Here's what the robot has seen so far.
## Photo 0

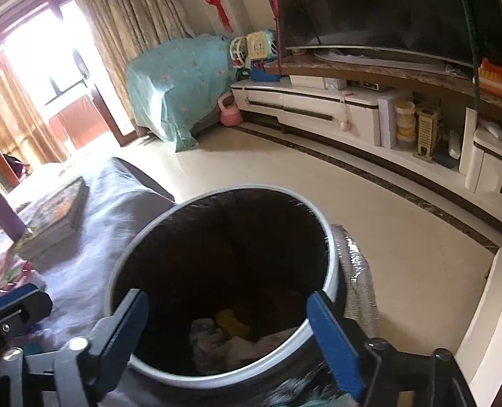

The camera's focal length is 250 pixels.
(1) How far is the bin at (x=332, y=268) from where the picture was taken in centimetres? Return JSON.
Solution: {"estimate_cm": 14.8}
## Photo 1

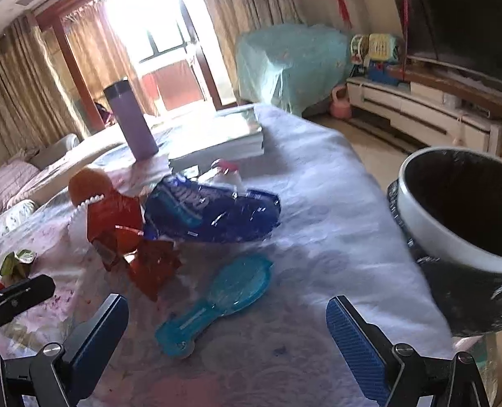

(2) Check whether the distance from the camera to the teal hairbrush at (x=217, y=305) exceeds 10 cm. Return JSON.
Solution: {"estimate": true}
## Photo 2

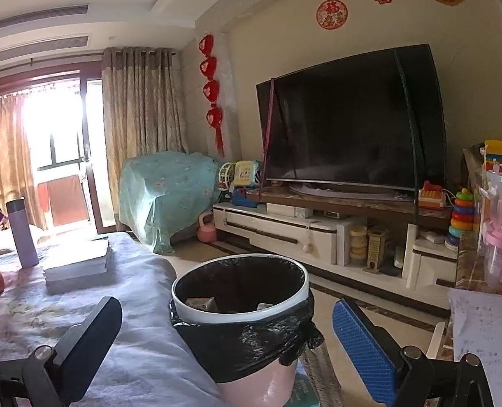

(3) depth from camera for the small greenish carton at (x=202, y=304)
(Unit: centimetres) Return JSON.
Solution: {"estimate_cm": 30.7}
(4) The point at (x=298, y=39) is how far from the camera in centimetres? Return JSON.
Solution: {"estimate_cm": 137.3}
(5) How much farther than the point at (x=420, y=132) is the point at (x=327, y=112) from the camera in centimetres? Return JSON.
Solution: {"estimate_cm": 39.8}
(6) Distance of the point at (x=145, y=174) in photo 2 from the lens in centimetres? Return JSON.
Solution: {"estimate_cm": 196.7}
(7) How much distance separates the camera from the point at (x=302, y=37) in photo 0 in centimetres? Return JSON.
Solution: {"estimate_cm": 113.8}
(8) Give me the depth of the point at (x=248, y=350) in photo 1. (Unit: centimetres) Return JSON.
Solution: {"estimate_cm": 13.4}
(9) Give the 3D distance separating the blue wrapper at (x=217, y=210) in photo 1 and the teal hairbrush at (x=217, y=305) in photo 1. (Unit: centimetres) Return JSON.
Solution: {"estimate_cm": 6.6}
